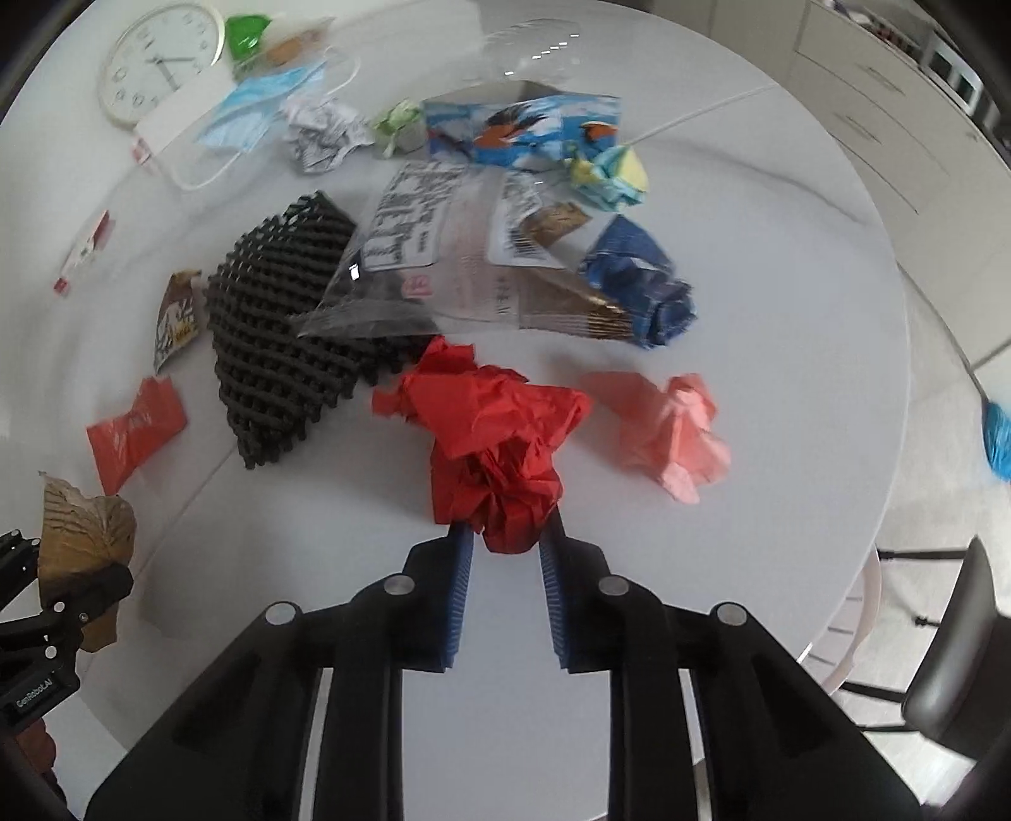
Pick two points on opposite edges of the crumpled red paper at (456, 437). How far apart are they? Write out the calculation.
Real span: about 6.0 cm
Edges: (371, 403), (561, 481)
Span in the image = sqrt((561 - 371)^2 + (481 - 403)^2) = 205 px
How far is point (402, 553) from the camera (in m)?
0.13
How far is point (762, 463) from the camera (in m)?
0.13
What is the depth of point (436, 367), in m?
0.12
